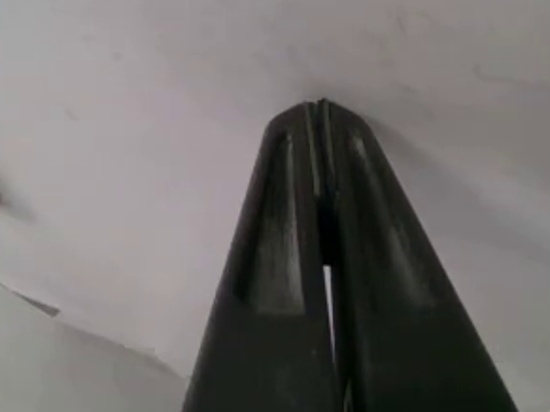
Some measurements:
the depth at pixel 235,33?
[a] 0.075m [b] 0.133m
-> [b] 0.133m
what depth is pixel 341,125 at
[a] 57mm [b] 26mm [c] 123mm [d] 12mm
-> [c] 123mm
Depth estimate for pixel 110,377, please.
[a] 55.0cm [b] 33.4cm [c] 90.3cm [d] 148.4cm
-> [c] 90.3cm
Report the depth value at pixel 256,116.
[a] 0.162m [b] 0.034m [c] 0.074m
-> [a] 0.162m
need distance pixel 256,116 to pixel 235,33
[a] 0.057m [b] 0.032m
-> [b] 0.032m
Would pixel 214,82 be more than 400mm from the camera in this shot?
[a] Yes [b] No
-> [b] No
